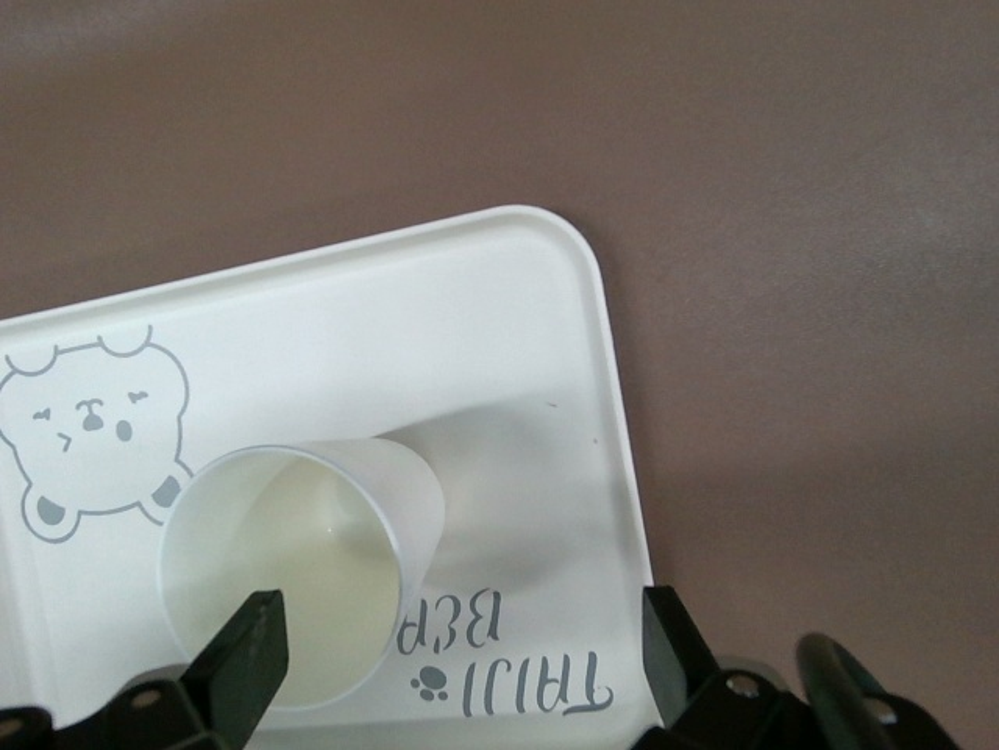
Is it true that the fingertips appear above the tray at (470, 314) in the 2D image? No.
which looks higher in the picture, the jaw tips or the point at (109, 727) The jaw tips are higher in the picture.
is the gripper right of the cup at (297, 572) Yes
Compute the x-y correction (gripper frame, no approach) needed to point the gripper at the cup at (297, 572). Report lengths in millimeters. The gripper should go 66mm to the left and 21mm down.
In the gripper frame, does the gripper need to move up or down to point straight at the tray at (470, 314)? Move up.
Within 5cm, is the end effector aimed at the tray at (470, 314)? No
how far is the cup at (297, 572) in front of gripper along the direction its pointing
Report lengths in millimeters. Close to 61mm.
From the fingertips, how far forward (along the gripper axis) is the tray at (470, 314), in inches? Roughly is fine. The tray at (470, 314): 3in.
